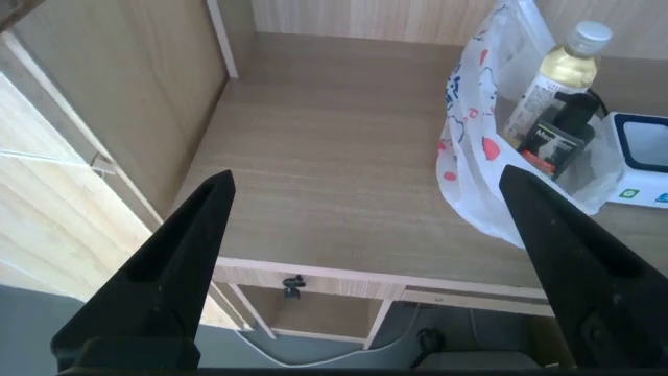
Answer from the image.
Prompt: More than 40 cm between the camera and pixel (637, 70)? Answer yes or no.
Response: Yes

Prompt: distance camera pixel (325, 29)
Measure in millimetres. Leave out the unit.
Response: 638

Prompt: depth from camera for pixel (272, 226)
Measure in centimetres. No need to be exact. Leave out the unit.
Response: 43

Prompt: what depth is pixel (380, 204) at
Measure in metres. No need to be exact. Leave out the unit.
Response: 0.44

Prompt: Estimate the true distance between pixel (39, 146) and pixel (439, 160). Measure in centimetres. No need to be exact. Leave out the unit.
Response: 44

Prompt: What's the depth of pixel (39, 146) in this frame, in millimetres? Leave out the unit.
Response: 331

